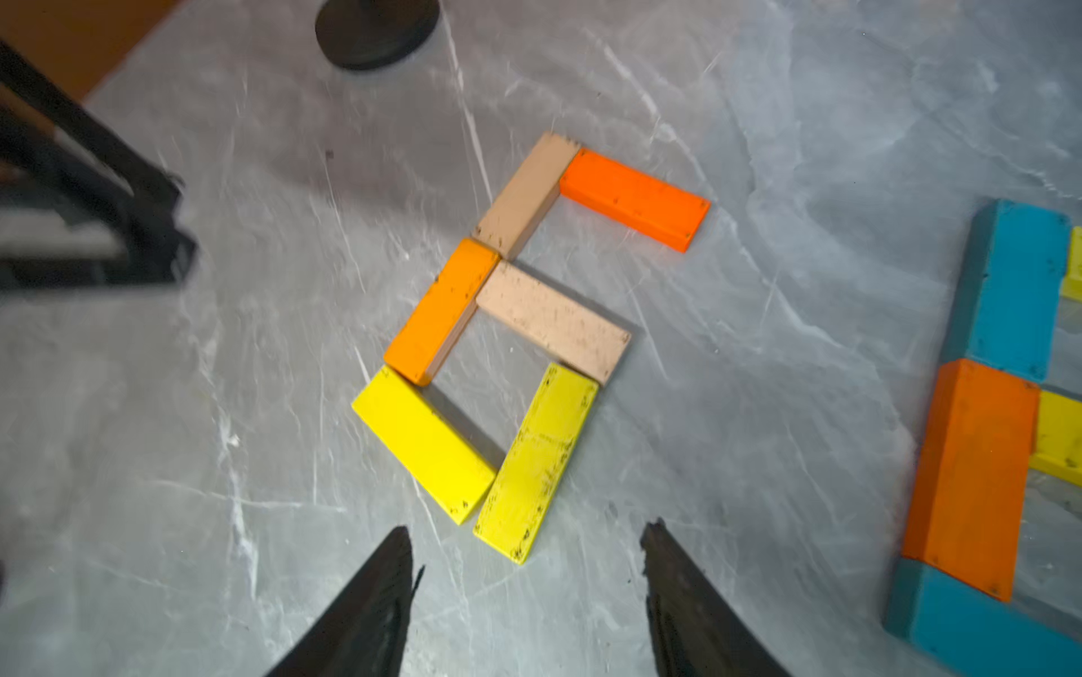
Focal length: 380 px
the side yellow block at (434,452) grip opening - 1.2 in
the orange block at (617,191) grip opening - 1.2 in
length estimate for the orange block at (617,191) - 3.5 in
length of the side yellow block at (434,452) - 3.5 in
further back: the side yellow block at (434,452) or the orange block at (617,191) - the orange block
